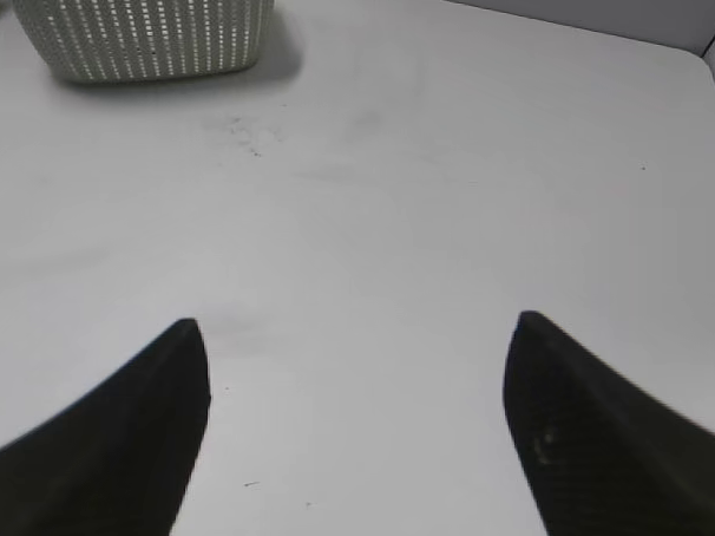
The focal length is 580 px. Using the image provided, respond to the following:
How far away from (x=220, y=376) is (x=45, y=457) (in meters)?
0.277

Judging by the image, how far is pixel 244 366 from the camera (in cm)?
35.0

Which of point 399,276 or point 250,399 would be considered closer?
point 250,399

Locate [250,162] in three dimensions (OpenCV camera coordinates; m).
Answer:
(-0.083, -0.082, 0.449)

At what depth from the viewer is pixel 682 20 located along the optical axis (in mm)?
576

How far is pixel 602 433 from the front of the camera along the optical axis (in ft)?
0.269

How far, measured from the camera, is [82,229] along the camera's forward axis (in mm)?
397

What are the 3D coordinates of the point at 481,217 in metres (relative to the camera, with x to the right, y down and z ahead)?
(0.095, -0.038, 0.438)

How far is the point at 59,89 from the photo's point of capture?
47.7 centimetres

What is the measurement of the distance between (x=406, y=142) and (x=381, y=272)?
13.7cm

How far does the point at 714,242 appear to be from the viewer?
445mm

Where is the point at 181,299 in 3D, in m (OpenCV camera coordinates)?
(-0.112, 0.020, 0.373)

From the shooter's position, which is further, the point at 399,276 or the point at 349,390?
the point at 399,276

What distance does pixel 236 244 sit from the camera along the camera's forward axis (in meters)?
0.402

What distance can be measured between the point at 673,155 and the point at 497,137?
15.5 cm

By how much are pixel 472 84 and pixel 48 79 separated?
368 mm

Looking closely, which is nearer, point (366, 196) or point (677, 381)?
point (677, 381)

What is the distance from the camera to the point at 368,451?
0.327 m

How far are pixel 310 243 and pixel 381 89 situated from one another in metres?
0.190

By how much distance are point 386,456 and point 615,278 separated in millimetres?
214

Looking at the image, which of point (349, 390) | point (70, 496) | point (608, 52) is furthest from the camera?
point (608, 52)

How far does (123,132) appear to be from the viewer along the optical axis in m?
0.455

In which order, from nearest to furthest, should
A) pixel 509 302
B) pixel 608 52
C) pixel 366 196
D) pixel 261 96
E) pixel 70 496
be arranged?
1. pixel 70 496
2. pixel 509 302
3. pixel 366 196
4. pixel 261 96
5. pixel 608 52
